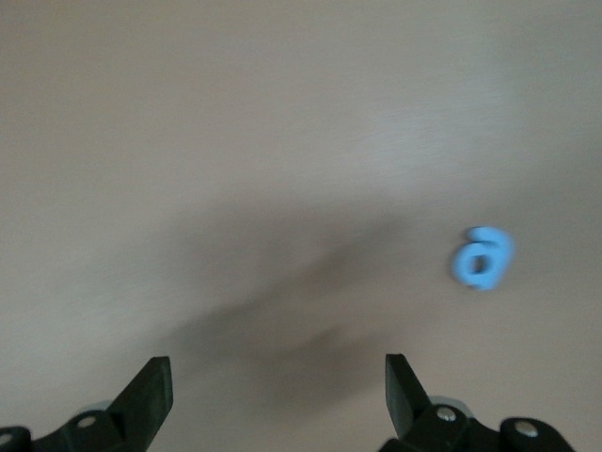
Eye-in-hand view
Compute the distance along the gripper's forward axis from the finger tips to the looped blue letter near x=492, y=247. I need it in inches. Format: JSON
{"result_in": 1.7}

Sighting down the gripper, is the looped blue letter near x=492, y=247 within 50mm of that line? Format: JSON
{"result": false}

